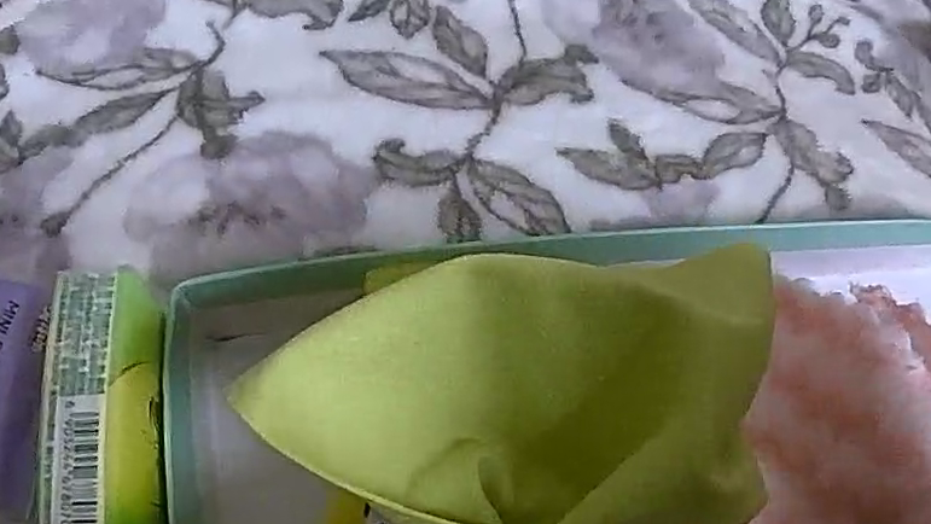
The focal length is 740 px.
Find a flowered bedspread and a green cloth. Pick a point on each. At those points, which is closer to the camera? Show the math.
Flowered bedspread: pixel (186, 58), depth ~ 22.5 cm
Green cloth: pixel (494, 396), depth ~ 12.7 cm
Depths: 12.7 < 22.5
Closer to the camera: green cloth
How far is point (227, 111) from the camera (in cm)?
22.0
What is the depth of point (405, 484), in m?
0.12
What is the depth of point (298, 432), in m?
0.12
